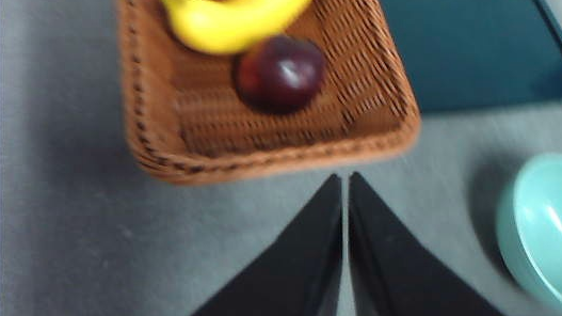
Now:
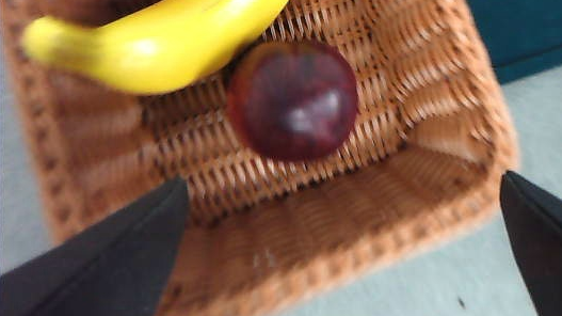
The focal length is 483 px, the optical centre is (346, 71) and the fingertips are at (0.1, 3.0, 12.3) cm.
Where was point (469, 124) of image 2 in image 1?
[390, 103]
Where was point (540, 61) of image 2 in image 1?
[436, 114]
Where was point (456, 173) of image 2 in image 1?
[380, 130]
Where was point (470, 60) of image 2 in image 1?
[393, 64]
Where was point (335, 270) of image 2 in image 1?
[301, 157]
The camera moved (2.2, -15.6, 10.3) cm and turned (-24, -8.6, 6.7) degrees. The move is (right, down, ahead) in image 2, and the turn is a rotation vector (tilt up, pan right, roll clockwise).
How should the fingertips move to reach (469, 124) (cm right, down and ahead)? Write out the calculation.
In image 1: (390, 103)
Lens distortion: small
Without the rotation = (390, 103) rotated by (24, 8.6, -6.7) degrees = (462, -119)
Shift in y = -119 - 124 = -243 px
Pixels from centre = -119 - 71 = -190 px
Depth = (focal length * move down - pixels from centre * move ahead) / shift = (483 * (-15.6) - (-190) * 10.3) / (-243) = (-7534.8 - (-1957)) / (-243) = -5577.8 / (-243) = 23.0 cm
Right of the camera = (x - centre x) * depth / focal length = (469 - 346) * 23.0 / 483 = 5.9 cm
Down from the camera = (y - centre y) * depth / focal length = (124 - 71) * 23.0 / 483 = 2.5 cm
From the fingertips = (right, down, depth) - fingertips = (5.9, 2.5, 23.0) - (0.1, 3.0, 12.3) = (5.8, -0.5, 10.7) cm
Between the fingers? no
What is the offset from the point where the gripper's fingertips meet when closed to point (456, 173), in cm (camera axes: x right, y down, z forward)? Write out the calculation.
In image 1: (380, 130)
Lens distortion: small
Without the rotation = (380, 130) rotated by (24, 8.6, -6.7) degrees = (453, -87)
Shift in y = -87 - 173 = -260 px
Pixels from centre = -87 - 71 = -158 px
Depth = (focal length * move down - pixels from centre * move ahead) / shift = (483 * (-15.6) - (-158) * 10.3) / (-260) = (-7534.8 - (-1627.4)) / (-260) = -5907.4 / (-260) = 22.7 cm
Right of the camera = (x - centre x) * depth / focal length = (456 - 346) * 22.7 / 483 = 5.2 cm
Down from the camera = (y - centre y) * depth / focal length = (173 - 71) * 22.7 / 483 = 4.8 cm
From the fingertips = (right, down, depth) - fingertips = (5.2, 4.8, 22.7) - (0.1, 3.0, 12.3) = (5.1, 1.8, 10.4) cm
Between the fingers? no
